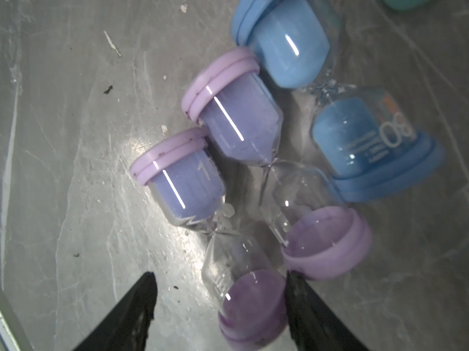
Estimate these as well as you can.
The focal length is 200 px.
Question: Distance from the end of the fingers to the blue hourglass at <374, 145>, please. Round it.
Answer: Looks like 9 cm.

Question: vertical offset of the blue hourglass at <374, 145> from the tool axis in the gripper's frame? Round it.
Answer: Shift 6 cm up.

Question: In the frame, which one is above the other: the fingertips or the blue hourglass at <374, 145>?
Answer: The blue hourglass at <374, 145> appears above the fingertips in the frame.

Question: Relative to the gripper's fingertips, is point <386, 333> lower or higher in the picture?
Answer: Point <386, 333> is lower in the picture.

